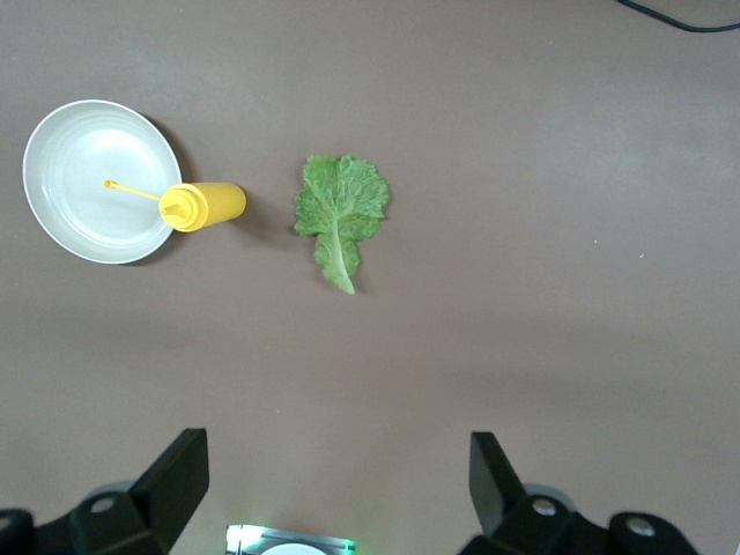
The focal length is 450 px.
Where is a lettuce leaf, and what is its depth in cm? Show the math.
Location: (342, 197)
Edge pixels: (321, 265), (354, 158)
Apparent span = √((354 − 321)² + (265 − 158)²) = 112 px
Physical span ≈ 14.1 cm
Distance from the camera = focal length × physical span / apparent span = 450 × 14.1 / 112 = 56.7 cm
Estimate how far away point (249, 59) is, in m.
0.541
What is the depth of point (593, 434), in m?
0.634
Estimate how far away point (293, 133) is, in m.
0.558
